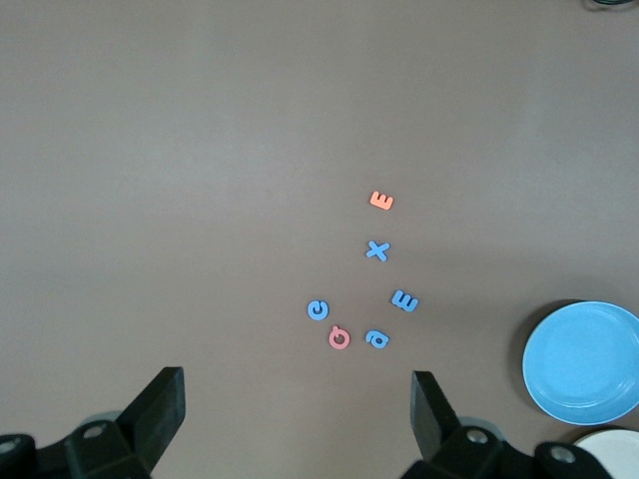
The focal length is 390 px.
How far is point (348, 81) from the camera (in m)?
0.591
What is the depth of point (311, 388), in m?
0.643
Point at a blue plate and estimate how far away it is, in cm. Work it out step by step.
Position in the image: (582, 351)
Endpoints: (581, 302), (581, 424)
Size in pixels = 424 − 302 = 122 px
Physical size ≈ 19.6 cm
Depth = focal length × physical size / size in pixels = 390 × 19.6 / 122 = 62.7 cm
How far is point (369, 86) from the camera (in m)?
0.590
